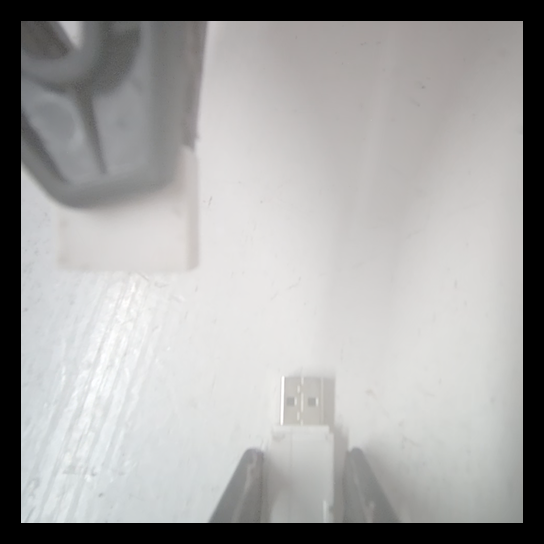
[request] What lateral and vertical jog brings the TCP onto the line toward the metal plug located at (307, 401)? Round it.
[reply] right by 0.00 m, then up by 0.01 m
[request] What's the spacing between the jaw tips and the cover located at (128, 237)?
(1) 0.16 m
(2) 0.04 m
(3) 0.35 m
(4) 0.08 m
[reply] 4
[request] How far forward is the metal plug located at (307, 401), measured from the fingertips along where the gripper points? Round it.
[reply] 0.01 m
